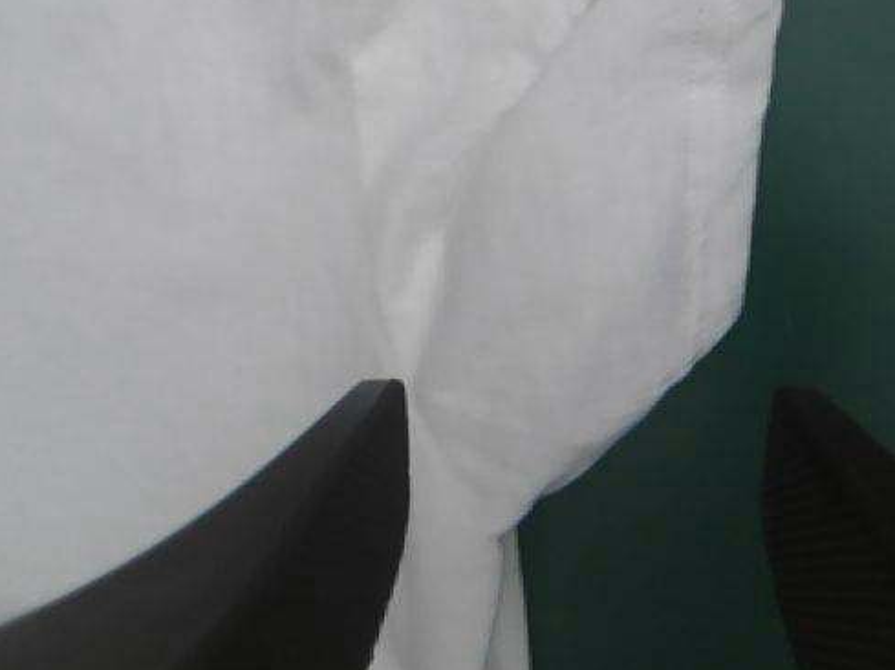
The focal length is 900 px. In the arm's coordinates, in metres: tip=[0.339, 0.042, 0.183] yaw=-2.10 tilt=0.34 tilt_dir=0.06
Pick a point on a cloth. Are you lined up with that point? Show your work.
Cloth: at (368, 96)
Where the gripper would land: (660, 312)
Offset right in the picture ≈ -0.077 m
Offset up in the picture ≈ 0.051 m
Picture right, in the arm's axes = (cos(yaw), sin(yaw)) = (cos(-2.10), sin(-2.10)) = (-0.505, -0.863)
Picture up, in the arm's axes = (-sin(yaw), cos(yaw)) = (0.863, -0.505)
Move = offset right · picture right + offset up · picture up = -0.077 · (-0.505, -0.863) + 0.051 · (0.863, -0.505) = (0.083, 0.041) m
Goal = tip + move = (0.339, 0.042) + (0.083, 0.041) = (0.422, 0.083) m
Distance to move = √(0.083² + 0.041²) = 0.093 m
Lined up (within 0.02 m)? 0.093 ≥ 0.02, so no
